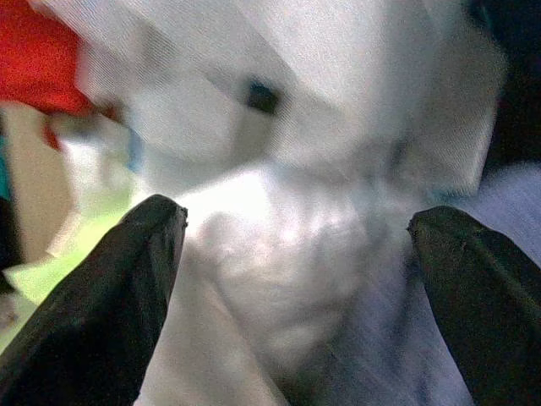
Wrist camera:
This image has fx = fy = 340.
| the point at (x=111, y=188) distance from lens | 8.3 inches |
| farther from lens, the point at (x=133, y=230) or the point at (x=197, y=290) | the point at (x=197, y=290) |
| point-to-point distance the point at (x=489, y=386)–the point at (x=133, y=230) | 3.2 inches |
